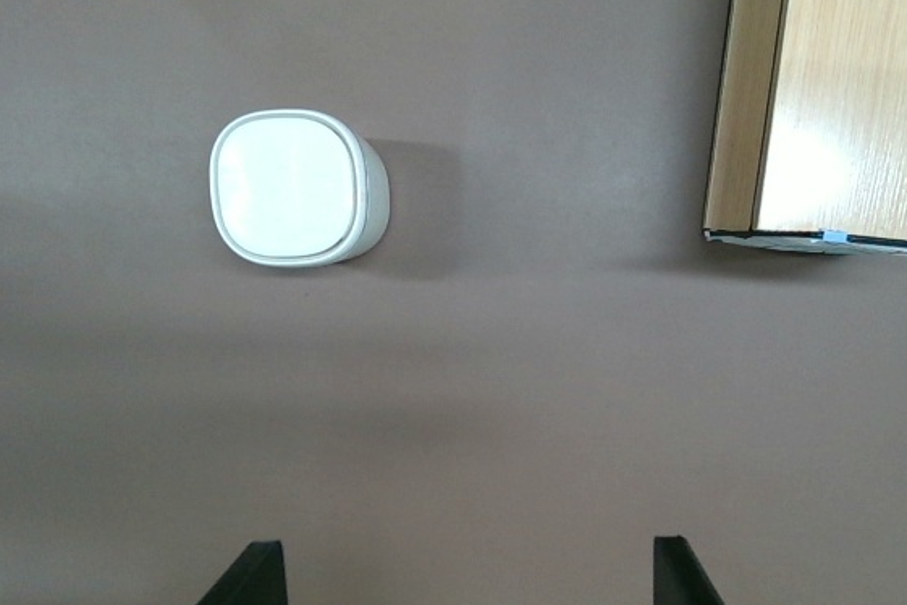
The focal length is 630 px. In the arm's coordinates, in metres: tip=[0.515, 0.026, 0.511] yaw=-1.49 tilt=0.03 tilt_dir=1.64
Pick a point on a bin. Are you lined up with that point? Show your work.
Bin: pixel (295, 186)
Where the gripper would land: (523, 306)
Gap right in the picture ≈ -0.185 m
Gap up in the picture ≈ 0.119 m
Picture right, in the arm's axes = (cos(yaw), sin(yaw)) = (cos(-1.49), sin(-1.49)) = (0.081, -0.997)
Picture up, in the arm's axes = (-sin(yaw), cos(yaw)) = (0.997, 0.081)
Move = gap right × picture right + gap up × picture up = -0.185 × (0.081, -0.997) + 0.119 × (0.997, 0.081) = (0.104, 0.194) m
Target = tip + move = (0.515, 0.026) + (0.104, 0.194) = (0.619, 0.220) m
Distance to move = √(0.104² + 0.194²) = 0.220 m
Lined up (within 0.02 m)? 0.220 ≥ 0.02, so no
